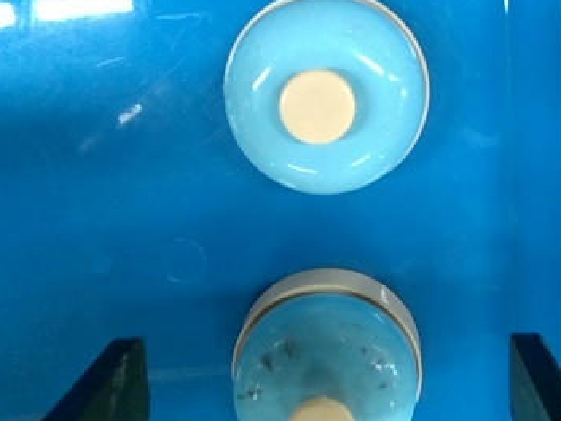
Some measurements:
How deep is the tray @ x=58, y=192 relative to the fingertips, in the gripper's pointing direction?
A) 0.106m B) 0.155m C) 0.050m D) 0.072m
C

The gripper should point straight at the tray. How far must it move in each in-plane direction?
A) right by 0.094m / down by 0.031m B) left by 0.094m / down by 0.031m C) left by 0.094m / up by 0.031m D) right by 0.094m / up by 0.031m
C

